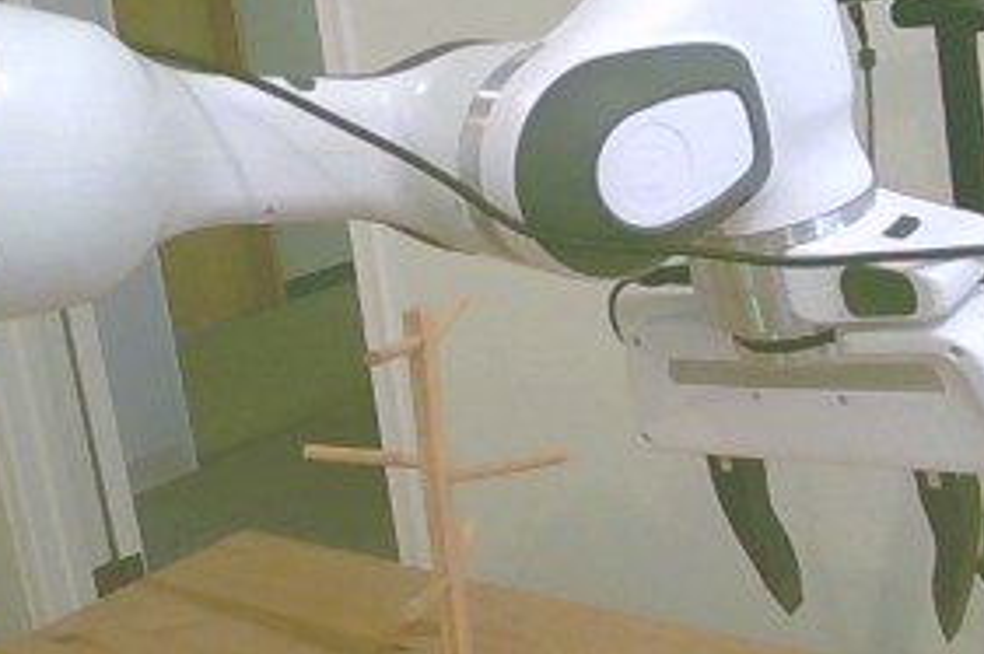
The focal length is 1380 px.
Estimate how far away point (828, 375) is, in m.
0.61
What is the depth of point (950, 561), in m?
0.62
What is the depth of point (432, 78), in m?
0.59
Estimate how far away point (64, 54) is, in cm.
42.4
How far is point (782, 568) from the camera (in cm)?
69.3
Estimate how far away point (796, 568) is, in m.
0.70
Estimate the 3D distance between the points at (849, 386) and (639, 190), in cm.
15.8
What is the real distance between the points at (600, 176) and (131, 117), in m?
0.17
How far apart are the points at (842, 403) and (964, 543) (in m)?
0.09
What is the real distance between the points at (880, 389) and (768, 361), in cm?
5.5
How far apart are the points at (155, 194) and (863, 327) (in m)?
0.29
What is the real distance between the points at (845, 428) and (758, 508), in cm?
8.2
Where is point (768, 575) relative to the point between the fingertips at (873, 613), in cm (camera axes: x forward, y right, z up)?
1.8, -4.7, 1.6
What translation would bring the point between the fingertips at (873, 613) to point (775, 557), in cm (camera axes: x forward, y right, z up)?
1.0, -4.6, 2.6
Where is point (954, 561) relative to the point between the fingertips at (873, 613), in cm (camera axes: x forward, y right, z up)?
-5.9, 1.8, 3.4
